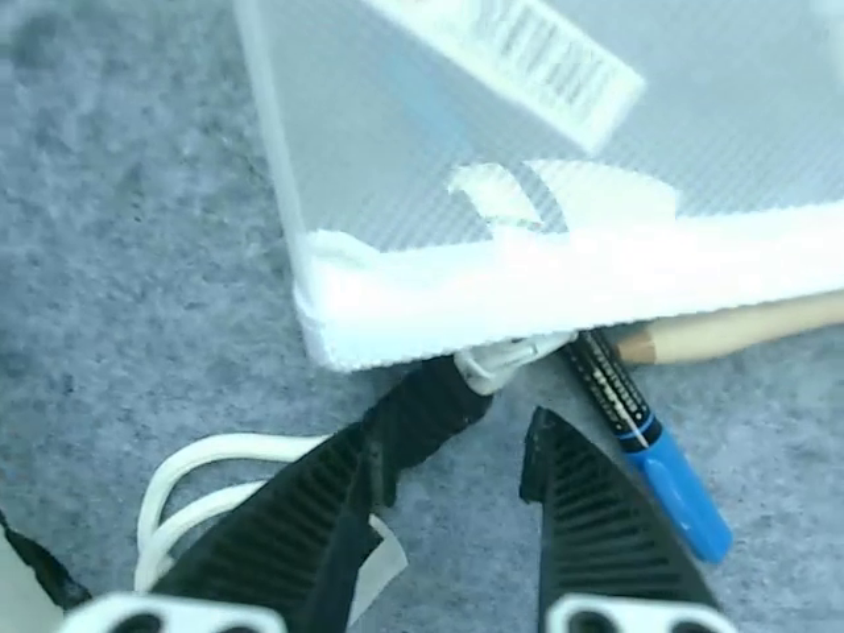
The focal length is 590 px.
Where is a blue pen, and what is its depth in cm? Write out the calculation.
Position in the image: (649, 445)
Edge pixels: (630, 461), (670, 434)
Size in the image = sqrt((670 - 630)^2 + (461 - 434)^2) = 48 px
True size ≈ 1.1 cm
Distance from the camera = focal length * true size / size in the image = 590 * 1.1 / 48 = 13.5 cm
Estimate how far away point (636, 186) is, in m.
0.122
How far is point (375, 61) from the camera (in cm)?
11.4
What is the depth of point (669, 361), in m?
0.108
